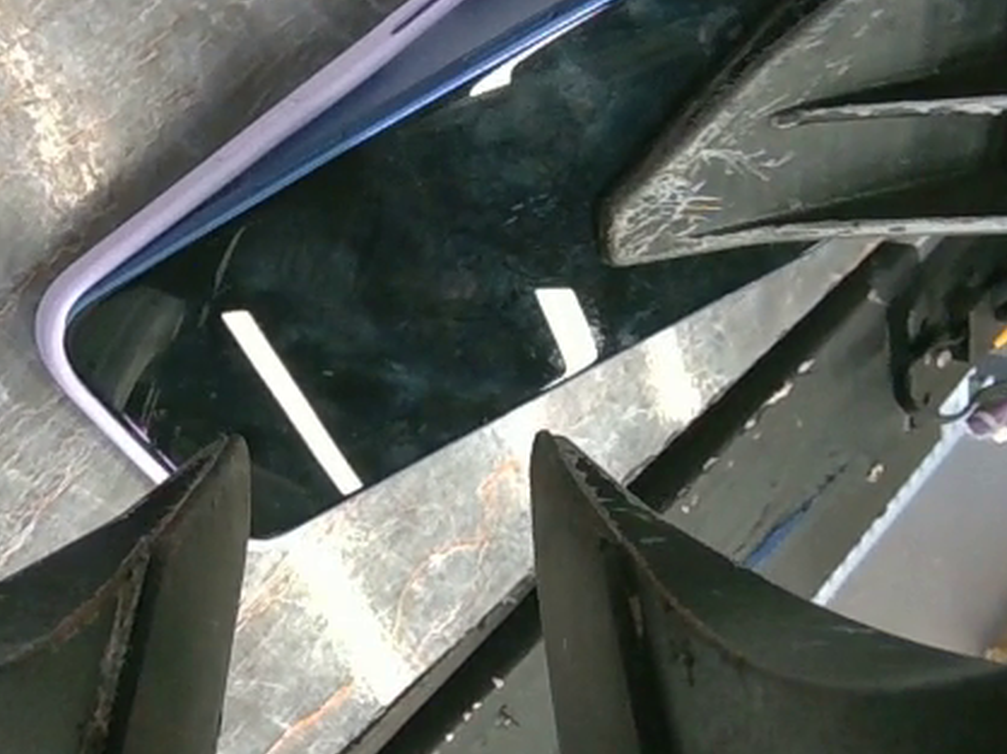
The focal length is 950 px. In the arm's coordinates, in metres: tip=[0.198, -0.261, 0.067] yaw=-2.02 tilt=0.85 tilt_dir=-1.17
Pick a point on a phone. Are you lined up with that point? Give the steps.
Phone: pixel (355, 316)
Where the gripper would land if it went straight down: (243, 385)
Gap right in the picture ≈ 0.019 m
Gap up in the picture ≈ 0.014 m
Picture right, in the arm's axes = (cos(yaw), sin(yaw)) = (cos(-2.02), sin(-2.02)) = (-0.434, -0.901)
Picture up, in the arm's axes = (-sin(yaw), cos(yaw)) = (0.901, -0.434)
Move = gap right × picture right + gap up × picture up = 0.019 × (-0.434, -0.901) + 0.014 × (0.901, -0.434) = (0.004, -0.023) m
New position = tip + move = (0.198, -0.261) + (0.004, -0.023) = (0.202, -0.284) m
Distance to move = √(0.004² + (-0.023)²) = 0.023 m
Lined up (within 0.02 m)? 0.023 ≥ 0.02, so no
